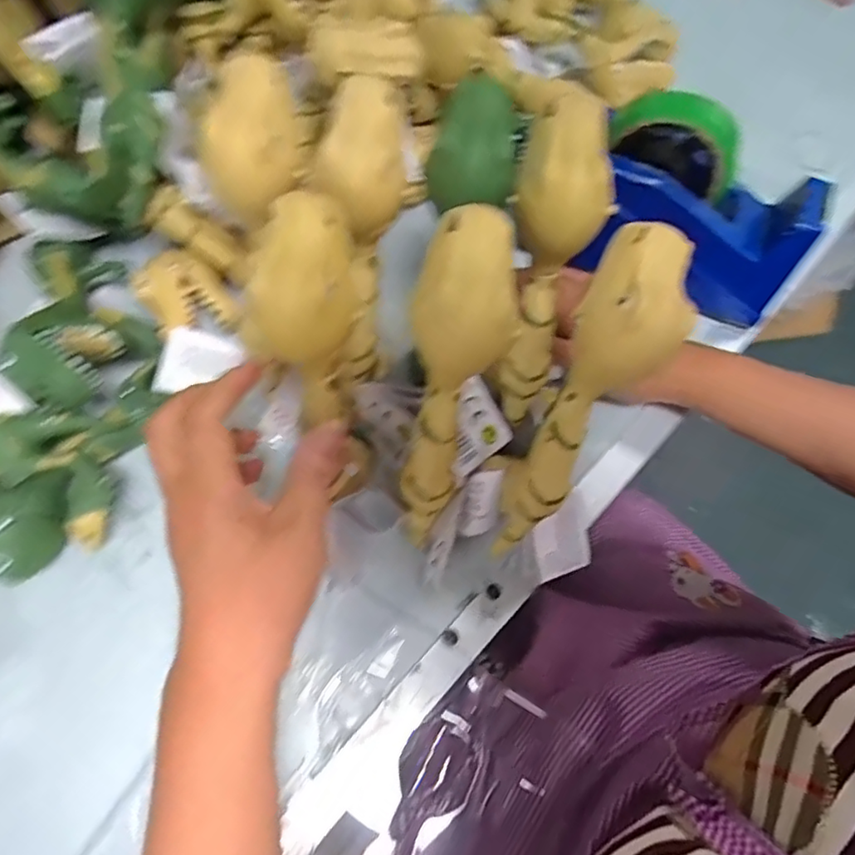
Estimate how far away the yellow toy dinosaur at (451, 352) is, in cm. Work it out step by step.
Edges: (447, 211), (425, 543)
True size ≈ 16.8 cm
Size in the image = √((447 - 425)² + (543 - 211)²) = 333 px
Focal length ≈ 580 px
Distance = focal length · true size / size in the image = 580 · 16.8 / 333 = 29.3 cm
